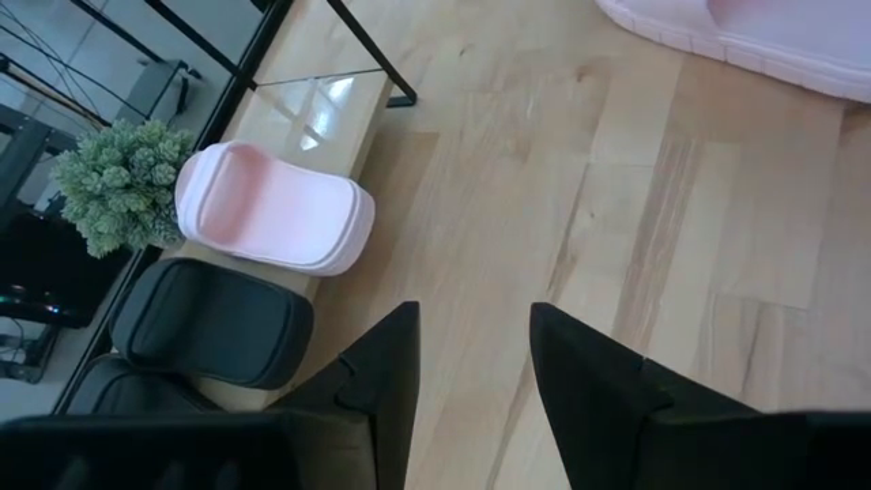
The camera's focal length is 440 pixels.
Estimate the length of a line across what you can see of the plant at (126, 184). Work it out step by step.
Actual span ≈ 13.5 cm
Edges: (117, 121), (135, 247)
Span in pixels = √((135 − 117)² + (247 − 121)²) = 127 px
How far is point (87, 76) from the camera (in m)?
2.64
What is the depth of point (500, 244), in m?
0.34
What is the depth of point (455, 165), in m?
0.39
